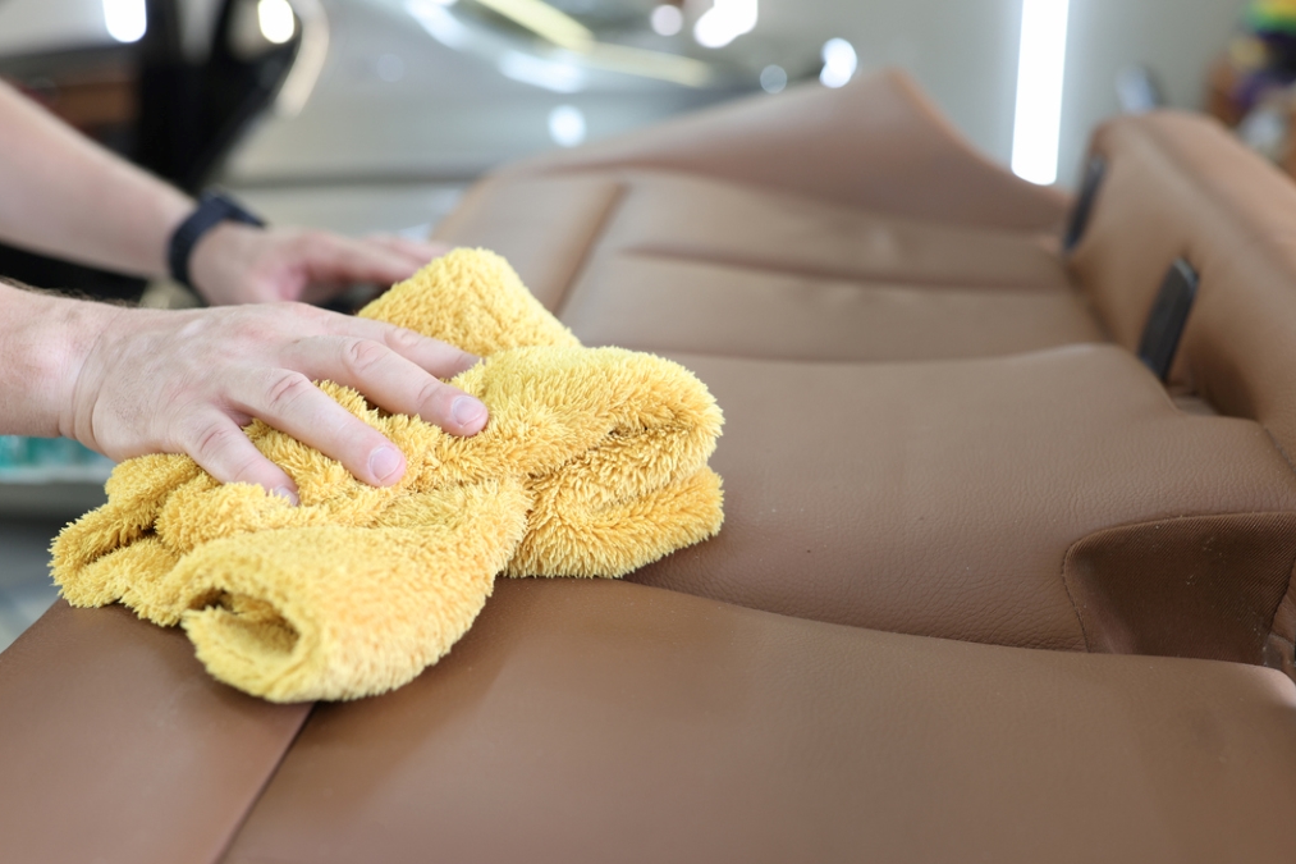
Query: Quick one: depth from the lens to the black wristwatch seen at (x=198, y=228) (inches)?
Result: 34.7
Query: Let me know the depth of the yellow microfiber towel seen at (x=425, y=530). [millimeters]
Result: 580
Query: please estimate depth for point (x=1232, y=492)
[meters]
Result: 0.636
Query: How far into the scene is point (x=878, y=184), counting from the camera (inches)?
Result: 44.1
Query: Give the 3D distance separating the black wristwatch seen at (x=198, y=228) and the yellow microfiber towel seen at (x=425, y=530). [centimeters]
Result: 38.9
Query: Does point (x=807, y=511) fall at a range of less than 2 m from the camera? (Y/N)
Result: Y
